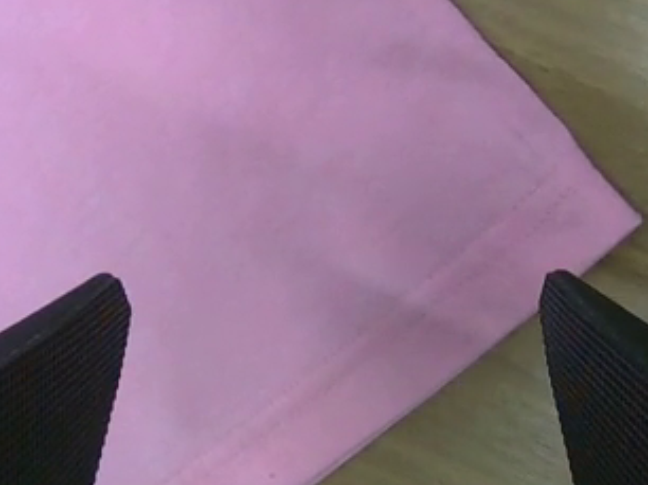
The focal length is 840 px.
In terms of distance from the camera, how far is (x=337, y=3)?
19.4cm

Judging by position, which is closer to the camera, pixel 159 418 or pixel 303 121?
pixel 303 121

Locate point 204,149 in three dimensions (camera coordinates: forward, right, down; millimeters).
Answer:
(212, -30, -24)

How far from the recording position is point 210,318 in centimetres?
22.4

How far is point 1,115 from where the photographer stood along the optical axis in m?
0.227

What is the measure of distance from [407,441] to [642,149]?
94 millimetres

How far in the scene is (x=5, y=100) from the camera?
0.739 feet

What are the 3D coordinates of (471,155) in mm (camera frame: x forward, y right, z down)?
(193, 34, -20)

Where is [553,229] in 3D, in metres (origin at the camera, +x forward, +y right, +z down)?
(0.190, 0.053, -0.003)

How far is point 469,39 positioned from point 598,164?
4.1 centimetres

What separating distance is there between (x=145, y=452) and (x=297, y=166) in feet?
0.310

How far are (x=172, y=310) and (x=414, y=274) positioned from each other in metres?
0.067

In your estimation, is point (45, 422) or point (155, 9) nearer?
point (45, 422)

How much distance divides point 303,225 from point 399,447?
6.3 centimetres

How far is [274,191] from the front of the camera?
21.0 cm

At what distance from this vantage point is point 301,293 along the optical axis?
0.215 metres

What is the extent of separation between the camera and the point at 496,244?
0.645 ft

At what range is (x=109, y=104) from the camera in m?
0.217

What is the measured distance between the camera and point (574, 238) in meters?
0.189

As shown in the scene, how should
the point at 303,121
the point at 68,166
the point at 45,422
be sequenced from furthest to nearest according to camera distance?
1. the point at 68,166
2. the point at 303,121
3. the point at 45,422

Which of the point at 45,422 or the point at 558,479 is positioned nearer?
the point at 45,422

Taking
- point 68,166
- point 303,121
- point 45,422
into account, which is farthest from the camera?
point 68,166
